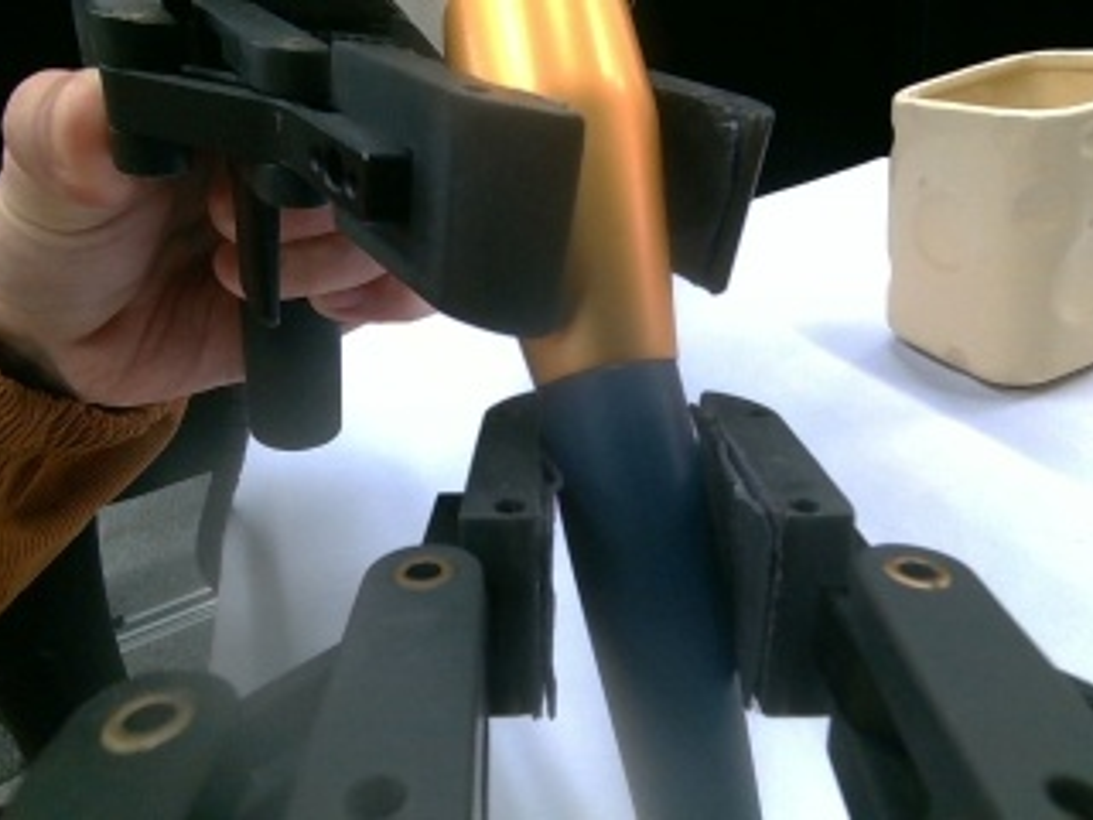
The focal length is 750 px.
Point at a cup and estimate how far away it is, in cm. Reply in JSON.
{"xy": [1046, 138], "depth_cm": 23.7}
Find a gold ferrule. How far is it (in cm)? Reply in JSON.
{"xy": [551, 49], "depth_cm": 8.7}
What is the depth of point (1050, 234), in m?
0.253
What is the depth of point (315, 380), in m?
0.185
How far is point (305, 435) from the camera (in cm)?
19.1
